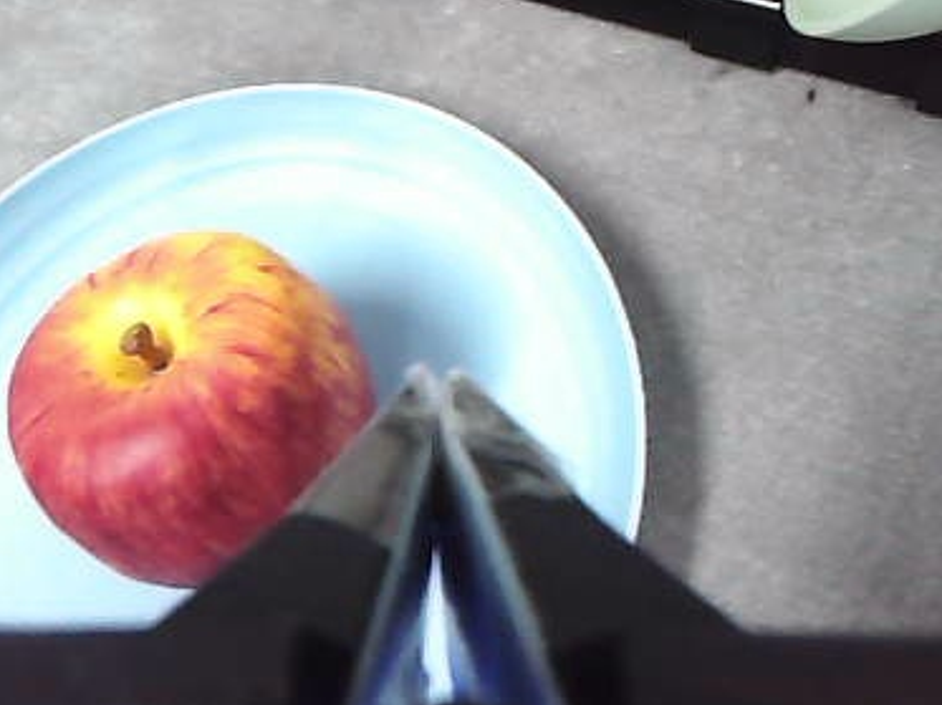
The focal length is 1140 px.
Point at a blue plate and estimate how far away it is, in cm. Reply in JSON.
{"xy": [455, 261], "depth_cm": 29.2}
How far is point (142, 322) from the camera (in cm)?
23.1
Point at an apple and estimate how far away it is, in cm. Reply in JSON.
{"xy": [193, 382], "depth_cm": 21.8}
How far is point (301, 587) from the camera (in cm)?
8.5
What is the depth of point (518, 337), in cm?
27.7
